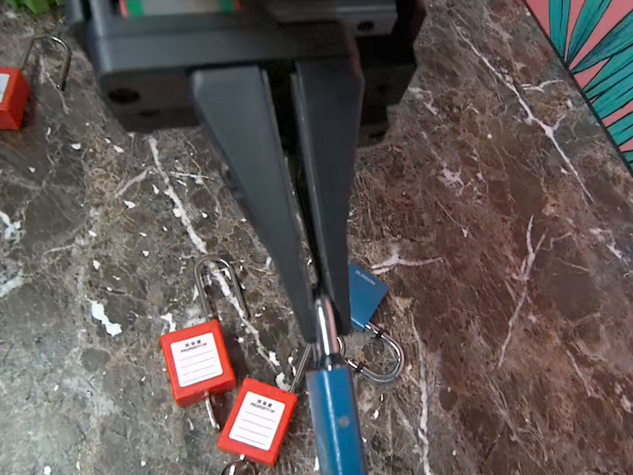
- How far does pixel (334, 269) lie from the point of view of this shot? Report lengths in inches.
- 5.6 in.
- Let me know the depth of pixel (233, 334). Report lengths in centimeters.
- 34.1 cm.
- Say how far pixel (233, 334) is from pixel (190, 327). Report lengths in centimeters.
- 3.5 cm.
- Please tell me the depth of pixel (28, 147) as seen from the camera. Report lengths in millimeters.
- 407 mm.
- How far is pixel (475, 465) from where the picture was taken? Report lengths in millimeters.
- 301 mm.
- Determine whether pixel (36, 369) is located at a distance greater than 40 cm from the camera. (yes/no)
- No.
